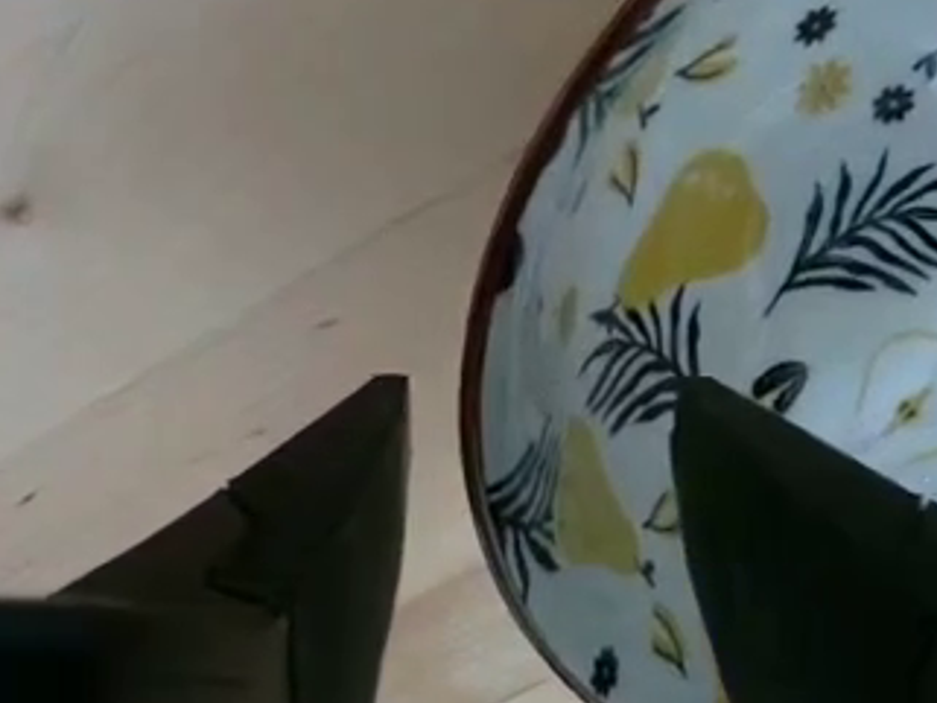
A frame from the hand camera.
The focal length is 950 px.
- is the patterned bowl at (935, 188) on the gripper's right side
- yes
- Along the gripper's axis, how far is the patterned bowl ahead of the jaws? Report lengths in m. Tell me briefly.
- 0.020 m.
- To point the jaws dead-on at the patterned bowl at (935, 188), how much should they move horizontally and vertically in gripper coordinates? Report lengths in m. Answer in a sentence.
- Move 0.054 m to the right and 0.023 m up.
